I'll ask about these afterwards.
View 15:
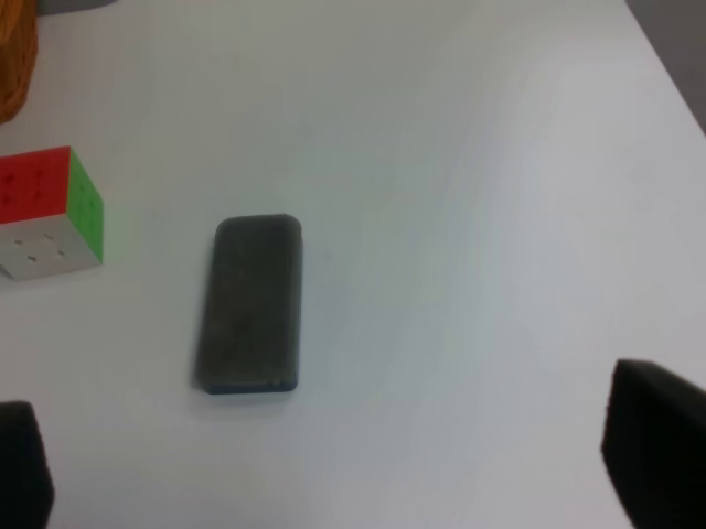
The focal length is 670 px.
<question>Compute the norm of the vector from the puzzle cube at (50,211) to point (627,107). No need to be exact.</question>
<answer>About 34 cm</answer>
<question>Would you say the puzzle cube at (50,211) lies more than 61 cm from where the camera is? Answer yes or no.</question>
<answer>No</answer>
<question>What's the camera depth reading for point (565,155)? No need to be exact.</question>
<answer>About 40 cm</answer>
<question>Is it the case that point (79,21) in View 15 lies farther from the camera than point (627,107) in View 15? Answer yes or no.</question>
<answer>Yes</answer>
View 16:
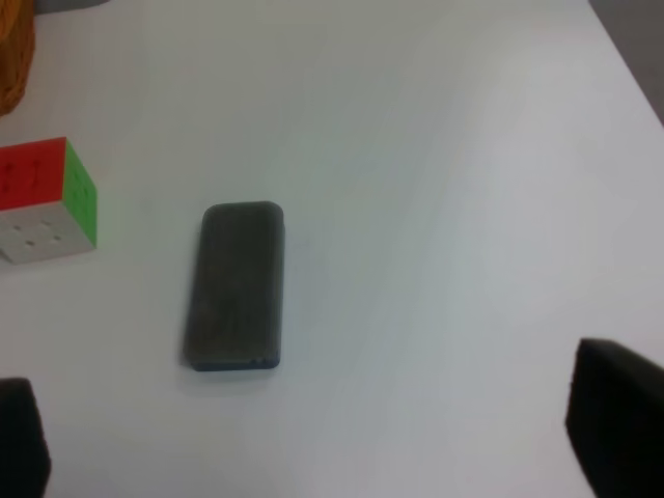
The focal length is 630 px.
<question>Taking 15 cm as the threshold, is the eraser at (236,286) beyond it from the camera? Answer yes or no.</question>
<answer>Yes</answer>
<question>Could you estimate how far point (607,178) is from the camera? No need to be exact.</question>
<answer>About 38 cm</answer>
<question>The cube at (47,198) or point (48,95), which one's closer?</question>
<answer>The cube at (47,198)</answer>
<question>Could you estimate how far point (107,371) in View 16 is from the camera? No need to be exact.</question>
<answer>About 33 cm</answer>
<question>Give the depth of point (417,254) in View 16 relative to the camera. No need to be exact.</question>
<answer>About 36 cm</answer>
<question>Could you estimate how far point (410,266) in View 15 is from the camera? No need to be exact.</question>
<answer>About 36 cm</answer>
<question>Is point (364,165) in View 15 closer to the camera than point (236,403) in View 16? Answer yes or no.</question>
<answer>No</answer>
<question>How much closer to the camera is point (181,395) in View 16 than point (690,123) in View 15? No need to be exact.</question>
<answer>9 cm</answer>
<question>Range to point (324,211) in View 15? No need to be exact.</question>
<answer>About 38 cm</answer>
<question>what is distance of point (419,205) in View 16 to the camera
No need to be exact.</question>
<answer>About 37 cm</answer>
